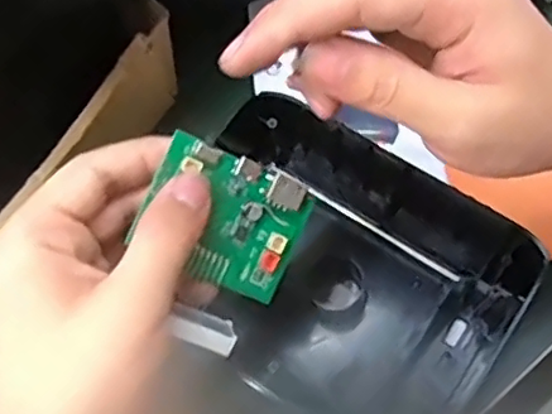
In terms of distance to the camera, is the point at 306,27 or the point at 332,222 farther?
the point at 332,222

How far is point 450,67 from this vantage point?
0.729 feet

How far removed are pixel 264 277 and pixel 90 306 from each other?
2.73 inches

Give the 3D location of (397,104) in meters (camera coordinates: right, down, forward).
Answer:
(0.037, -0.032, 0.218)

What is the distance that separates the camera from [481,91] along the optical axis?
21.5 centimetres

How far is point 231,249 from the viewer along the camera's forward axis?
263 mm

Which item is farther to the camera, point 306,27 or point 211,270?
point 211,270

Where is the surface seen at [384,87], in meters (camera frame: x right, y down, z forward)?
(0.033, -0.036, 0.215)

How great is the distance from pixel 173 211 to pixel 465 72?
105 mm

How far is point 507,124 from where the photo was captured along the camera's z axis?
217mm

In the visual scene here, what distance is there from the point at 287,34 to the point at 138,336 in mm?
103

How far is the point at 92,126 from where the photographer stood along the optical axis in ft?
1.110

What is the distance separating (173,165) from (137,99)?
0.343 feet

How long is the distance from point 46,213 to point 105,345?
1.89 inches

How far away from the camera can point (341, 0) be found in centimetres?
20.0

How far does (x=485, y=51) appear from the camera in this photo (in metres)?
0.212

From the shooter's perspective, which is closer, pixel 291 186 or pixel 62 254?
pixel 62 254

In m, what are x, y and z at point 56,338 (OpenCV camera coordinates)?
(-0.066, 0.040, 0.217)

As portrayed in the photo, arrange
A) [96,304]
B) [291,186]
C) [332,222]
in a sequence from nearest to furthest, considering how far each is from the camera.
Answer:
[96,304], [291,186], [332,222]

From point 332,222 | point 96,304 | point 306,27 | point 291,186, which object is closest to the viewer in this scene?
point 306,27

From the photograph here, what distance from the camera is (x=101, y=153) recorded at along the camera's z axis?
0.250m

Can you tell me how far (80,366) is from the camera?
8.51 inches
